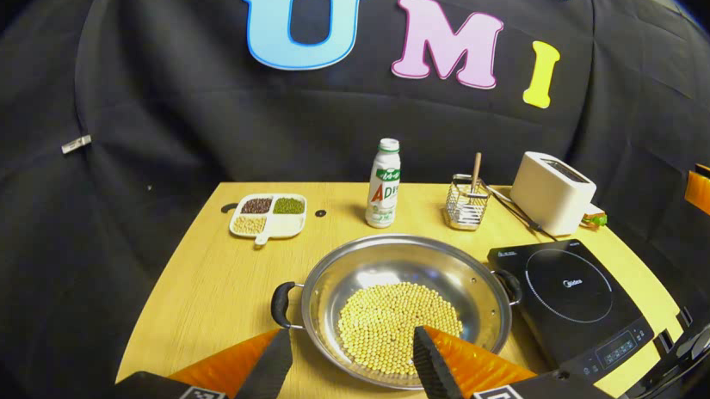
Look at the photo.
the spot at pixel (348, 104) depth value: 28 inches.
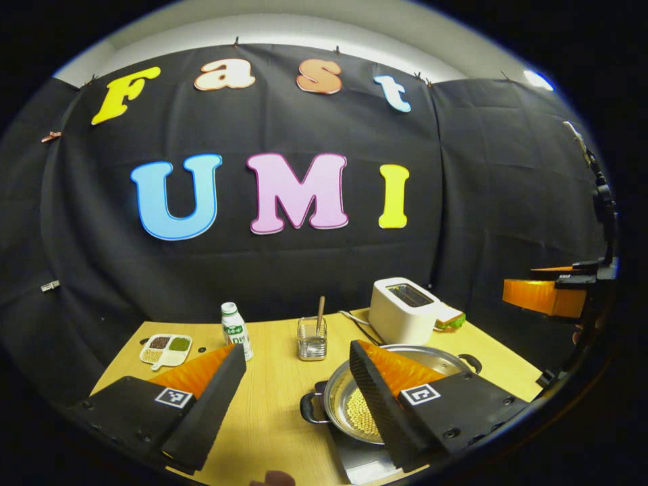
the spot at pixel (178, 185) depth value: 22 inches.
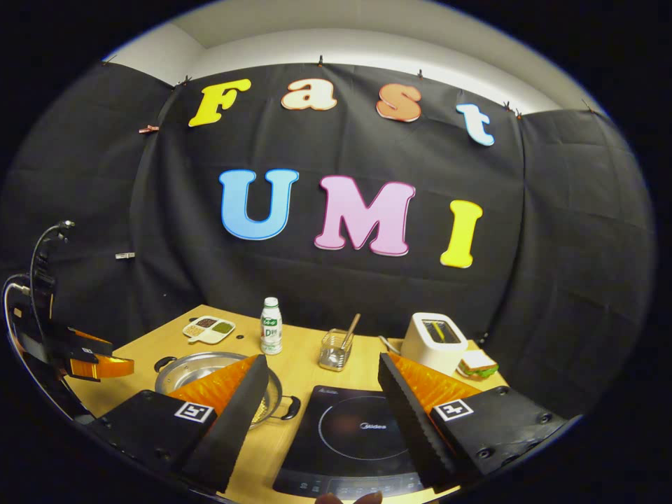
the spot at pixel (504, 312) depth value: 35 inches.
